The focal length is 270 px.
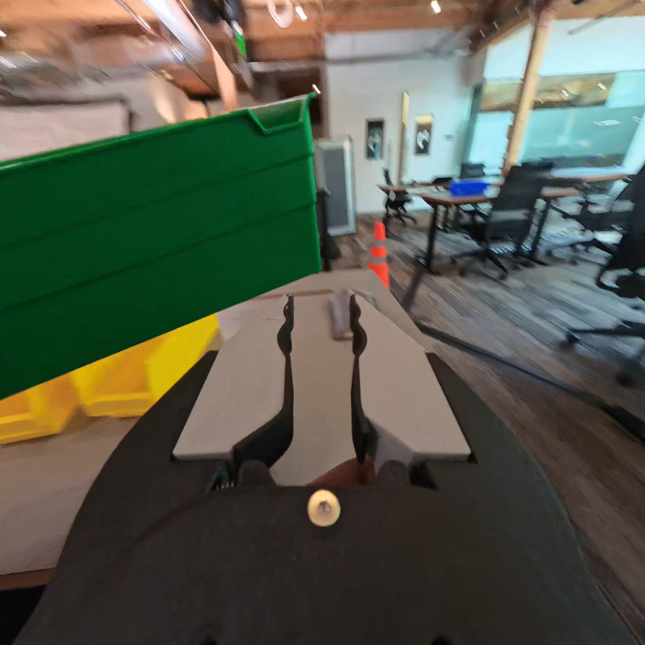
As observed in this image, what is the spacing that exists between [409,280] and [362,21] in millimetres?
5234

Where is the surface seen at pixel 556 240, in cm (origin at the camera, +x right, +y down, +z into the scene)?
(302.8, -106.7, 350.2)

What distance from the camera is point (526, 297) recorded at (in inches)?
90.48

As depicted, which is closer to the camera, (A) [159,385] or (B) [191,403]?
(B) [191,403]

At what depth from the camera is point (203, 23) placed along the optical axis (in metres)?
3.48

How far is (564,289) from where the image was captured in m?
2.38

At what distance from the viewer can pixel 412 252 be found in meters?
3.73

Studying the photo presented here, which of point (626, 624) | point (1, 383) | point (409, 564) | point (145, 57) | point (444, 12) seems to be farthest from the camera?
point (444, 12)

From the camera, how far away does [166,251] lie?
14.6 cm

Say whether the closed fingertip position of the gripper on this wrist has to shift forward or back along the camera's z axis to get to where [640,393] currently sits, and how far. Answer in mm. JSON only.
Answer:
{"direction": "forward", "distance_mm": 1177}

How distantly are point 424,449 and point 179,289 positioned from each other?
6.12 inches

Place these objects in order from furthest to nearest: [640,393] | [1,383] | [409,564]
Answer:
1. [640,393]
2. [1,383]
3. [409,564]

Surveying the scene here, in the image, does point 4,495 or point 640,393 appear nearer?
point 4,495

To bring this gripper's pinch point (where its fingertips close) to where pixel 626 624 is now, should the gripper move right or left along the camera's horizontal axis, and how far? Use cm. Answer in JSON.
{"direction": "right", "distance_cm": 78.2}

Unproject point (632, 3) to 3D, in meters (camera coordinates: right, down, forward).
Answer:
(4.531, -4.664, 3.957)

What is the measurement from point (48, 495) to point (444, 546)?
456 millimetres

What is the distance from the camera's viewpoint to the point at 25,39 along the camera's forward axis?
13.557 ft

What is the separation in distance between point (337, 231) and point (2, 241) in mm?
977

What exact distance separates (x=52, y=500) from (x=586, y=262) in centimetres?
418.9

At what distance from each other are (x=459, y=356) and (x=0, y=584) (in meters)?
1.83

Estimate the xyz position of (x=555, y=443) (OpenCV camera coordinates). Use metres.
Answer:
(0.978, 0.507, 1.136)

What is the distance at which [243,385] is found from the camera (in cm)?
8.0

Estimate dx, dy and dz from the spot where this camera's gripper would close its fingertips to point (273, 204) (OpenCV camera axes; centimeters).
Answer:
(-2.8, -5.4, 0.5)

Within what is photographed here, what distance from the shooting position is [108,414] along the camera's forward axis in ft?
1.26

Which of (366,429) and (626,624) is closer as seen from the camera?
(366,429)

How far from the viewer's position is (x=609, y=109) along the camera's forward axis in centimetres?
468.4

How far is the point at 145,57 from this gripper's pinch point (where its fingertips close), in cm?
621.7
